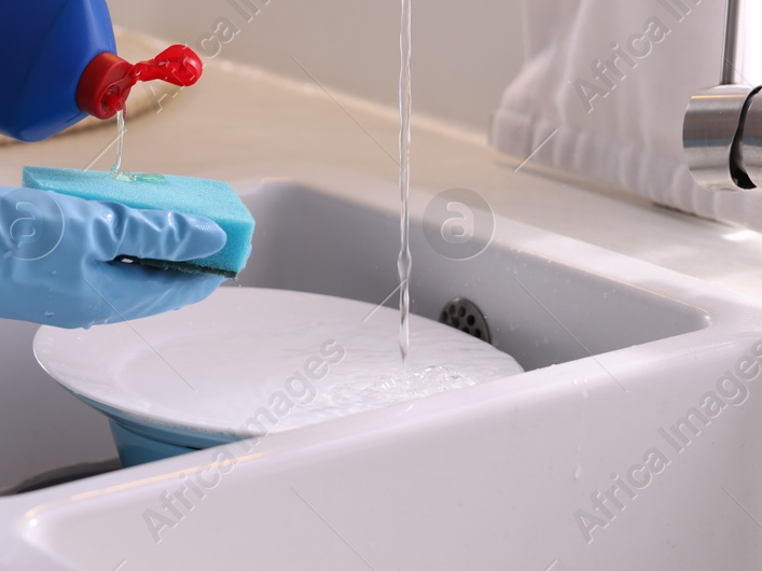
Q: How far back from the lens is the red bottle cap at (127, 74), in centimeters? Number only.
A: 111.9
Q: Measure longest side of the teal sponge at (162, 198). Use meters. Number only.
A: 0.107
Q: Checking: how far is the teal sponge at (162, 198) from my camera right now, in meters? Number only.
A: 1.136
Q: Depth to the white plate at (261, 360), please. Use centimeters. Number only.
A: 129.0
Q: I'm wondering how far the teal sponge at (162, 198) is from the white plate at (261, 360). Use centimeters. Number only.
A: 18.6
